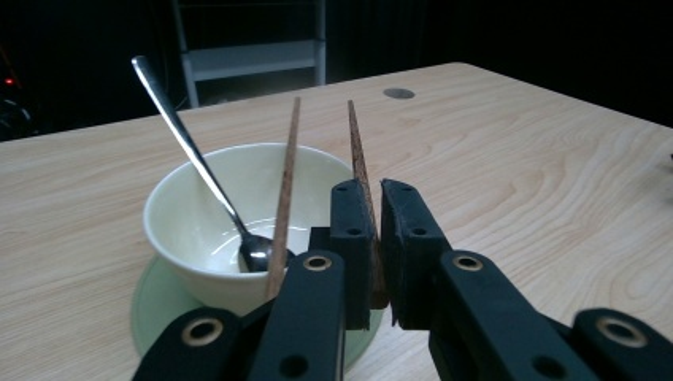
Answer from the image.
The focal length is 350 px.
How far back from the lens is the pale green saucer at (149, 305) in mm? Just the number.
207
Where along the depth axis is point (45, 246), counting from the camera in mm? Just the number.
247
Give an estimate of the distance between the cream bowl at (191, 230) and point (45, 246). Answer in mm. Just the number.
122
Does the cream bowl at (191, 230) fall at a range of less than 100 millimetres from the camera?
No
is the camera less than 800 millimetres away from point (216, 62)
No
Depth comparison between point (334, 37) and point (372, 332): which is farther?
point (334, 37)
